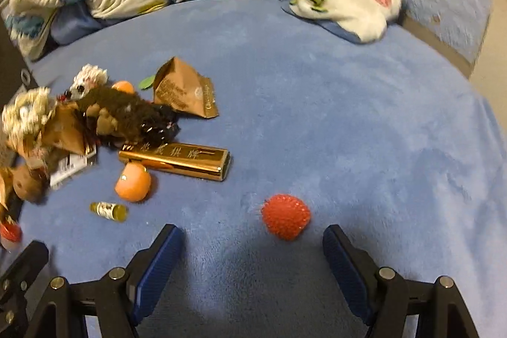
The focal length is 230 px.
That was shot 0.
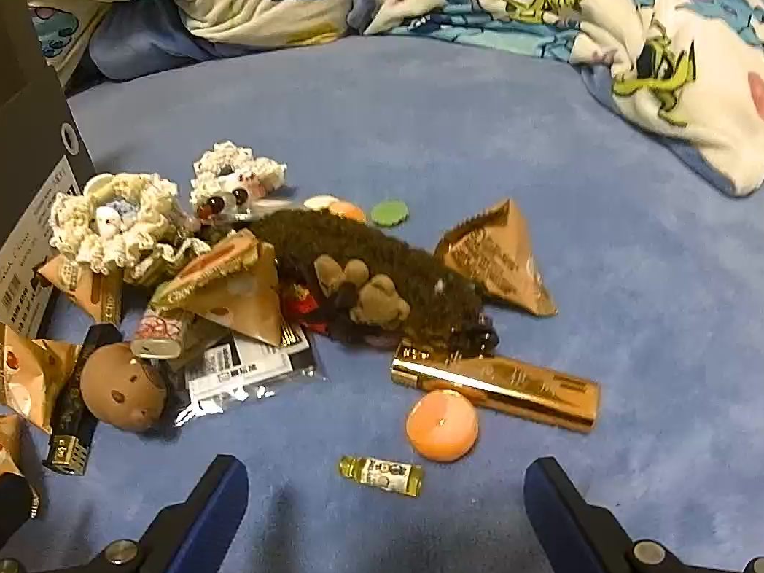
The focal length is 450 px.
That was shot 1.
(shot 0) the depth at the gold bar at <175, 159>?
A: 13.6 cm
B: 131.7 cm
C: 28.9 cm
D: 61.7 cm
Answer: A
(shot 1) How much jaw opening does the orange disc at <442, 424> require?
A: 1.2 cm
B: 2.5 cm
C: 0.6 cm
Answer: B
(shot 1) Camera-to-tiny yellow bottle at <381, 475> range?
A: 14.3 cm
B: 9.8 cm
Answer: A
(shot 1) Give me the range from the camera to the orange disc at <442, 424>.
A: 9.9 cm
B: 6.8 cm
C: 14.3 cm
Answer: C
